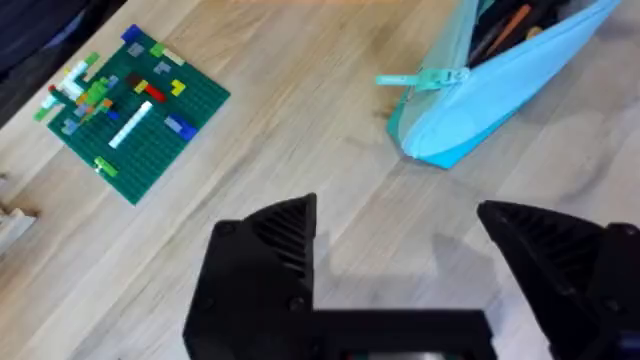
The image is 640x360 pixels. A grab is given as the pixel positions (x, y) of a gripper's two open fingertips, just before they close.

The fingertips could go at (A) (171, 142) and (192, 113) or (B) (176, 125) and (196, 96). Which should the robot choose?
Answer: A

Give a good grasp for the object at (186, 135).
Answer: [[170, 142], [195, 114]]

